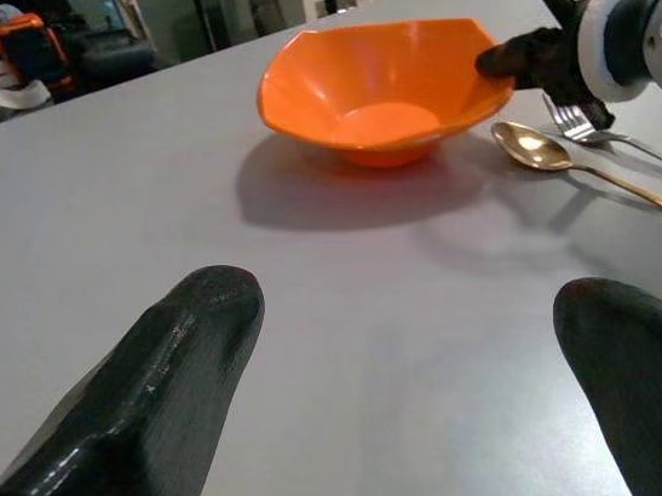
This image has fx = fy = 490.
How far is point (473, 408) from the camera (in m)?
0.205
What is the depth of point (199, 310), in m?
0.075
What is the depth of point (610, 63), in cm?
27.6
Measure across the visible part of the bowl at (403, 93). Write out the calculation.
Actual span ≈ 18.1 cm
Edge pixels: (258, 107), (513, 83)
Span in the image = √((513 − 258)² + (107 − 83)²) = 256 px
